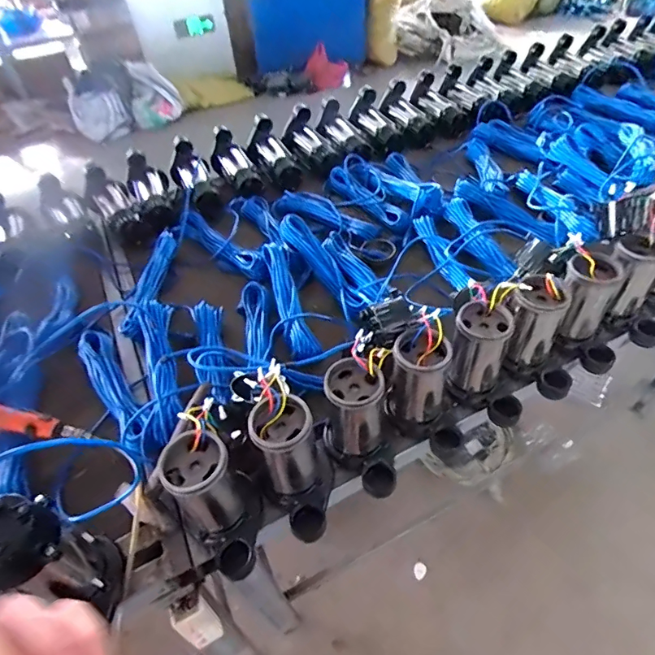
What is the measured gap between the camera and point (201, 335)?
0.943 metres

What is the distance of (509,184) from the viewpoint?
52.82 inches

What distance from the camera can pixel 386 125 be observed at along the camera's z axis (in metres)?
1.594

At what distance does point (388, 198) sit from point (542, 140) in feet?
1.973

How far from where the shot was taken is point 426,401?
31.33 inches

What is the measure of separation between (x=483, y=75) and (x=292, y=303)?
144.6 cm

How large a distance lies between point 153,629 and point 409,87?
1922 mm

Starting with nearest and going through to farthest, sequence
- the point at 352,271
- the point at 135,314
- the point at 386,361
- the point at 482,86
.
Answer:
the point at 386,361, the point at 135,314, the point at 352,271, the point at 482,86

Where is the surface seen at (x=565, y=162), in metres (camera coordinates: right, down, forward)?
(0.722, -0.500, 1.379)

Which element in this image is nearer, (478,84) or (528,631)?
(528,631)

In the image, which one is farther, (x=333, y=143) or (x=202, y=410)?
(x=333, y=143)

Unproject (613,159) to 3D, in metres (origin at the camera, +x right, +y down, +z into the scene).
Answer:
(0.887, -0.521, 1.410)

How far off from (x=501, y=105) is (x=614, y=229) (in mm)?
1006

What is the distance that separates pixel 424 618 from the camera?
1.378 meters

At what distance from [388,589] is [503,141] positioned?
151.5 centimetres

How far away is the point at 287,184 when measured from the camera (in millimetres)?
1458

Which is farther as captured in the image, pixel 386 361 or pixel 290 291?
pixel 290 291

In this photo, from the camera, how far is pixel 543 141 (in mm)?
1487

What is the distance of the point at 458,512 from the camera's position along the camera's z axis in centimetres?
149.3

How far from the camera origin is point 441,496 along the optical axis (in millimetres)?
1533

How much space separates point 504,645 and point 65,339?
4.835ft

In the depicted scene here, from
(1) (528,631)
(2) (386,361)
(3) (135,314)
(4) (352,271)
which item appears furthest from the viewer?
(1) (528,631)

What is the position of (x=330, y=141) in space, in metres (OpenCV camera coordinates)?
(0.010, -0.642, 1.571)
